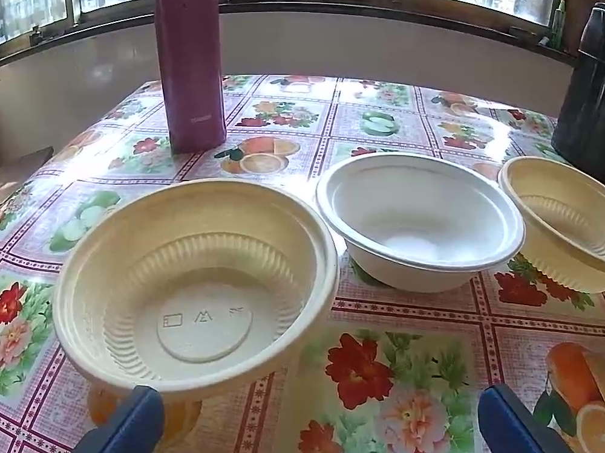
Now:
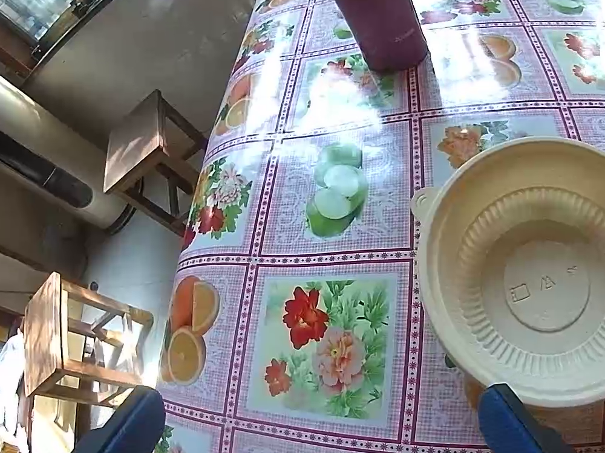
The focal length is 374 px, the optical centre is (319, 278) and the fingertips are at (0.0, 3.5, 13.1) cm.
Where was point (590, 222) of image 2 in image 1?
[270, 269]
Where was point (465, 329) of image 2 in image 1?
[99, 337]
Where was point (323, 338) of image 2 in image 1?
[10, 323]
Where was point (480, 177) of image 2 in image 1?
[158, 209]
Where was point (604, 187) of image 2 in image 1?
[283, 230]
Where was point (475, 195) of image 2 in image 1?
[152, 227]
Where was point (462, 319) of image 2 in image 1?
[100, 329]
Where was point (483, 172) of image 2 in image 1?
[163, 205]
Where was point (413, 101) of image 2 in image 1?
[181, 173]
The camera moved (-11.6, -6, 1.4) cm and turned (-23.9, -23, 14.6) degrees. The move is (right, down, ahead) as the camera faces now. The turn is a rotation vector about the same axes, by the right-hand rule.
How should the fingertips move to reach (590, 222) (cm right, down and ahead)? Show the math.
Same point in image 1: (270, 269)
Lens distortion: too large to triangulate
Depth: about 17.2 cm
Right of the camera: about 15.6 cm
Down from the camera: about -3.3 cm
From the fingertips = (right, down, depth) - fingertips = (15.6, -3.3, 17.2) - (0.0, 3.5, 13.1) = (15.6, -6.8, 4.1) cm
Between the fingers? no
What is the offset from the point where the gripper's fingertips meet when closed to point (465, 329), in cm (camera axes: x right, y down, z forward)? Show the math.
Same point in image 1: (99, 337)
Lens distortion: too large to triangulate
Depth: about 18.4 cm
Right of the camera: about 7.6 cm
Down from the camera: about 2.6 cm
From the fingertips = (right, down, depth) - fingertips = (7.6, 2.6, 18.4) - (0.0, 3.5, 13.1) = (7.6, -0.9, 5.3) cm
Between the fingers? no
